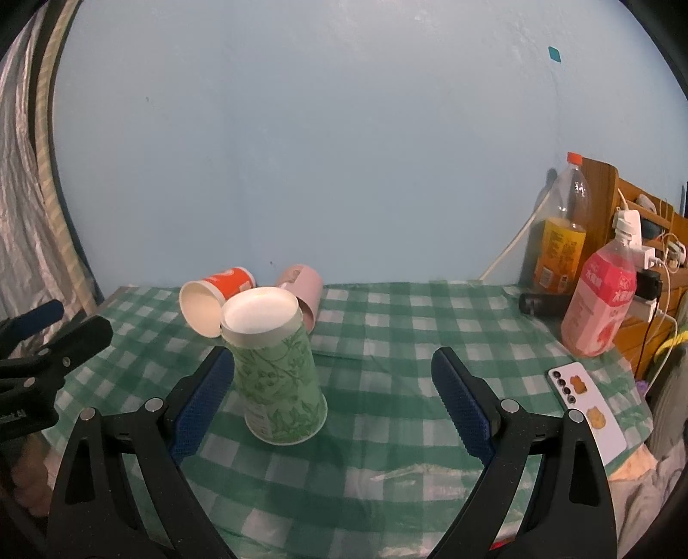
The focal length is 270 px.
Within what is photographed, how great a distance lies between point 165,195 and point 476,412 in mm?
531

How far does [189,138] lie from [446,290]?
51.8 cm

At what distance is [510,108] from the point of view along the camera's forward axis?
0.293 meters

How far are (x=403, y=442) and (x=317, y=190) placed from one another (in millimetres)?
356

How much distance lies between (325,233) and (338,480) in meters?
0.351

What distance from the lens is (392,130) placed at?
1.117 ft

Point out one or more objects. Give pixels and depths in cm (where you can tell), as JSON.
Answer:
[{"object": "table", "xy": [409, 327], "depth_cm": 36.4}, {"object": "green cup", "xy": [280, 379], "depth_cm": 18.1}, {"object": "pale blue wall", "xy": [344, 151], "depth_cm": 36.2}, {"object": "tall bottle", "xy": [563, 232]}, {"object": "white phone", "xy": [589, 409]}, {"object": "pink bottle", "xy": [598, 301]}]

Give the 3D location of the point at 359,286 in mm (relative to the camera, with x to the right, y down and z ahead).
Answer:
(45, 12, 465)

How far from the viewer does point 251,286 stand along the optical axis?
0.416 m

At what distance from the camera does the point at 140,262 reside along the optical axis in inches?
18.77

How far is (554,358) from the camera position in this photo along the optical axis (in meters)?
0.262

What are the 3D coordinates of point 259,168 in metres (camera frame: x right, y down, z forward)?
(-0.117, -0.174, 0.381)

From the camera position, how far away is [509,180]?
0.354m

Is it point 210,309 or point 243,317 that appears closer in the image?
point 243,317

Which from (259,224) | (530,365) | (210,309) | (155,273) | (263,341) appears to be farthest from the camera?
(155,273)

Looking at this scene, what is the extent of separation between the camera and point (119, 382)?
25.6 cm

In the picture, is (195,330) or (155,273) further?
(155,273)

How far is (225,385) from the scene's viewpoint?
0.323ft
